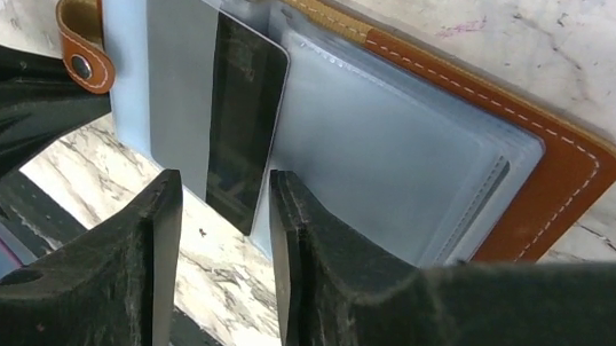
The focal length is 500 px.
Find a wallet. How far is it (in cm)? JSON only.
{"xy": [261, 83], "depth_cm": 13.8}
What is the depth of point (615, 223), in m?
0.106
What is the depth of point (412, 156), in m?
0.116
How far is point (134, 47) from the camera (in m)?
0.169
